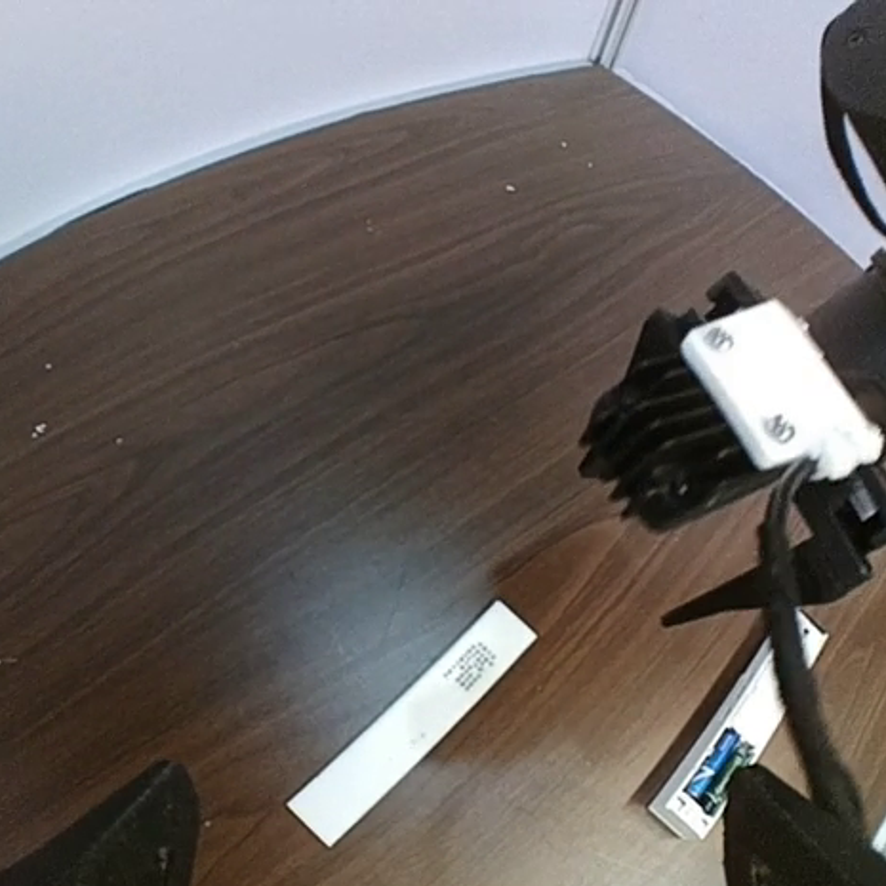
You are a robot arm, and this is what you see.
The actual distance between the batteries seen at (713, 768) and the remote control seen at (744, 744) is close to 2.5 centimetres.
Seen from the camera, the batteries lie at a depth of 29.0 centimetres.
The real-world width of the thin white cover strip is close to 2.9 centimetres.
Relative to the camera, the remote control sits at a depth of 30.0 centimetres.
